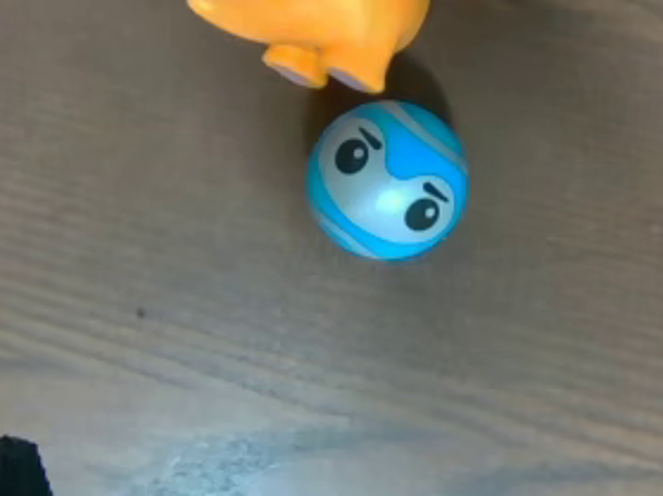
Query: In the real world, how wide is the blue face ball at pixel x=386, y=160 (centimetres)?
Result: 5.5
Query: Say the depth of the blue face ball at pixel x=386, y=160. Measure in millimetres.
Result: 258
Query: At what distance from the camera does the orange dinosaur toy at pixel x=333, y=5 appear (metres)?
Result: 0.266
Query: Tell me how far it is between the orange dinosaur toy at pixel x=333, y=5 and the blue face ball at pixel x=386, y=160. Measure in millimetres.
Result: 57
